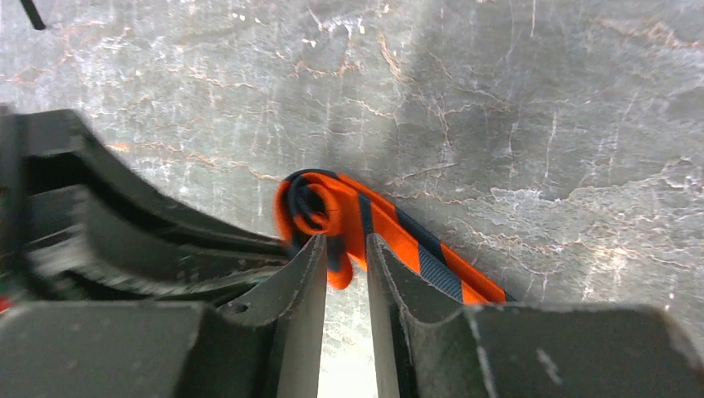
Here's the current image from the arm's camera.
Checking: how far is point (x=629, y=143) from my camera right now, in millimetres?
Approximately 134mm

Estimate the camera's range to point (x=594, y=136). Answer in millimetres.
Approximately 140mm

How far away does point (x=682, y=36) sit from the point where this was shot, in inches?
Approximately 4.9in

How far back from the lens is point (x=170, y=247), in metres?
Approximately 0.112m

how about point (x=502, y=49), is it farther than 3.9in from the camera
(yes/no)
Yes

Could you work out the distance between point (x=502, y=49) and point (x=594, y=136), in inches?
Approximately 2.0in

